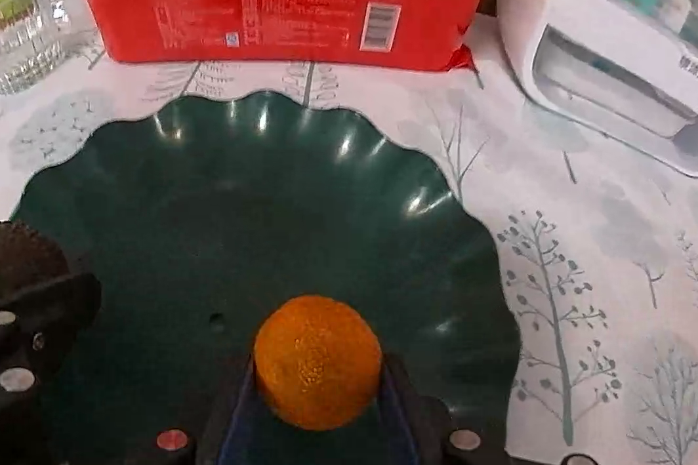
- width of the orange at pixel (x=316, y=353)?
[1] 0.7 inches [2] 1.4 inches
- [2]
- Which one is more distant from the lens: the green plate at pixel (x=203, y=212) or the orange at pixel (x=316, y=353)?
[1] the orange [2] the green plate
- [2]
